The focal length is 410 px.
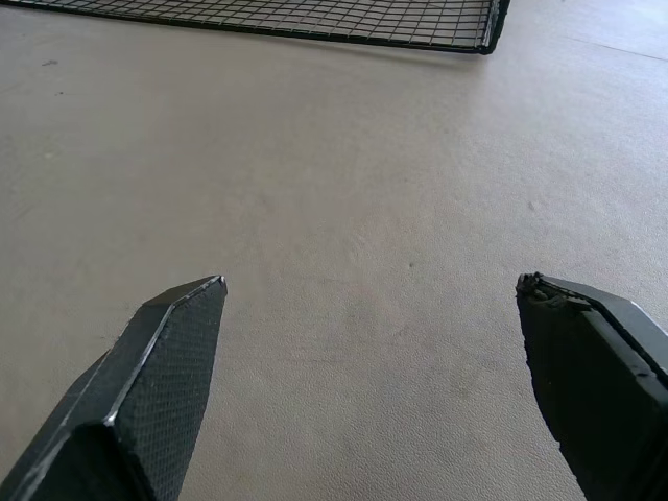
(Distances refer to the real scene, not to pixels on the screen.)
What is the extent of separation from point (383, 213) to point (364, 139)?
0.049m

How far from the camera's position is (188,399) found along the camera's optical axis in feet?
0.252

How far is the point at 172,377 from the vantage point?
0.070m

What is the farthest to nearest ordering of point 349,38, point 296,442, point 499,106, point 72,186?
1. point 349,38
2. point 499,106
3. point 72,186
4. point 296,442

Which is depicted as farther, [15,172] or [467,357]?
[15,172]

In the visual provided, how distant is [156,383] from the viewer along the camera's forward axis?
6.4 cm

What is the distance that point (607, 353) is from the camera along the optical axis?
2.60 inches

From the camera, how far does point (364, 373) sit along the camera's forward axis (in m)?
0.115

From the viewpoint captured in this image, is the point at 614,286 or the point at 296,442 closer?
the point at 296,442

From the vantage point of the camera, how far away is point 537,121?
19.7 cm

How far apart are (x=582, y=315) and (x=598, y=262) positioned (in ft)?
0.267

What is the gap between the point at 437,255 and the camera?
0.468 feet

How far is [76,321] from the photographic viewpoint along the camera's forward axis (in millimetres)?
126

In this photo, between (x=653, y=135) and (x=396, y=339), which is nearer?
(x=396, y=339)

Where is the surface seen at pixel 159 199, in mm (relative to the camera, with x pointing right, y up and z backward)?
(-67, 20, -163)

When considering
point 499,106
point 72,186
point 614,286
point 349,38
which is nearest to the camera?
point 614,286

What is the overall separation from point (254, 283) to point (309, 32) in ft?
0.637

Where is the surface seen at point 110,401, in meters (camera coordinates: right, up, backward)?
(-0.030, -0.021, -0.056)

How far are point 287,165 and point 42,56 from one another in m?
0.195

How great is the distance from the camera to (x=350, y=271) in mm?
139

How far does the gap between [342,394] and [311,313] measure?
2.7 cm

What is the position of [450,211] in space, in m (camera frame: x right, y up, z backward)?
(0.047, 0.015, -0.157)

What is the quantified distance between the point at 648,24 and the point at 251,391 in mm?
337
